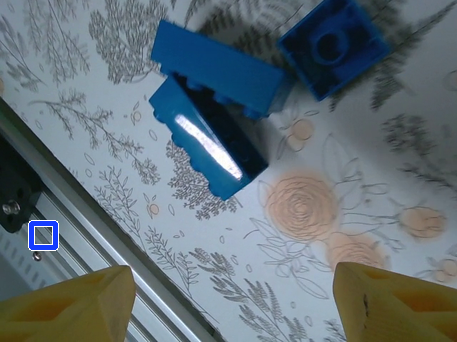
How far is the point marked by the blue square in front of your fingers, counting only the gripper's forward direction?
About 13.7 centimetres.

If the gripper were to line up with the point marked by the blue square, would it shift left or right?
Left.

